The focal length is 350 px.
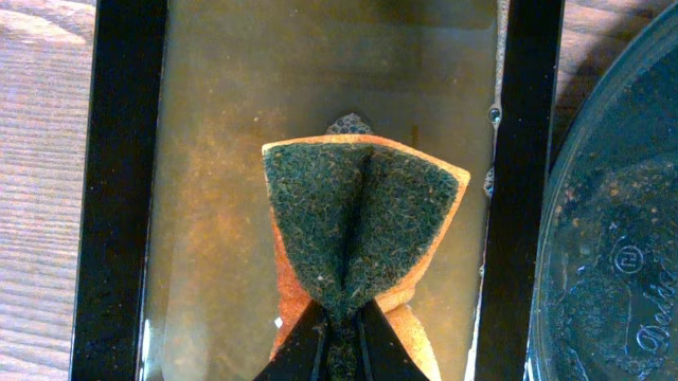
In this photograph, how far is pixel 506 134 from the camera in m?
0.17

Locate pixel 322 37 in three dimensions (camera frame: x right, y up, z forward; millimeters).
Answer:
(-10, 79, 177)

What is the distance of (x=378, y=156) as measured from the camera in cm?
8.6

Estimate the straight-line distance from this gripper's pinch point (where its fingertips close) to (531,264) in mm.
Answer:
99

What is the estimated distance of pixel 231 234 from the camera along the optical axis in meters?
0.18

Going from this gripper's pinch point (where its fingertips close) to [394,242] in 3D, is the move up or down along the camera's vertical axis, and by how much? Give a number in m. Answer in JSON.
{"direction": "up", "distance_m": 0.021}

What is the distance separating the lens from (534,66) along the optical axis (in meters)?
0.15

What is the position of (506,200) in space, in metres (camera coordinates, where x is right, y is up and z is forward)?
(0.079, -0.004, 0.164)

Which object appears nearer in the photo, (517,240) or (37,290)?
(517,240)

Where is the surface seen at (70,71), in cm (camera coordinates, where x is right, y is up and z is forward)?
(-14.5, 6.4, 18.2)

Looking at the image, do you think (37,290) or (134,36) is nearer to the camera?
(134,36)

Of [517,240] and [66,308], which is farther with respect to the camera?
[66,308]

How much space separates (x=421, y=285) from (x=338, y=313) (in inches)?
4.20

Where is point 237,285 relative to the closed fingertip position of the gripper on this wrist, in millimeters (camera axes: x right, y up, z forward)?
(-53, -16, 85)

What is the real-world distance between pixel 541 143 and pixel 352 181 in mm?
101

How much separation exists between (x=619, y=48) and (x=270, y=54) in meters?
0.18

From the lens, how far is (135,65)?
16.0cm

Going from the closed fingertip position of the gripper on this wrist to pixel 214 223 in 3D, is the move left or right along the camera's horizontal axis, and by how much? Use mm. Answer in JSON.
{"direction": "left", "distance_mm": 65}

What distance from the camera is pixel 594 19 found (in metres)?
0.17

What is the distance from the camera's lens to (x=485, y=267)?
175 mm

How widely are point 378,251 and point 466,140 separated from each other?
115 millimetres

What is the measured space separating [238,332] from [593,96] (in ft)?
0.69

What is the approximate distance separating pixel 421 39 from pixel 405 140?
52 mm

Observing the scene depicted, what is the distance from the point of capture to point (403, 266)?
82 mm

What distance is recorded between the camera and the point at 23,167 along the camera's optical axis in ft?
0.60
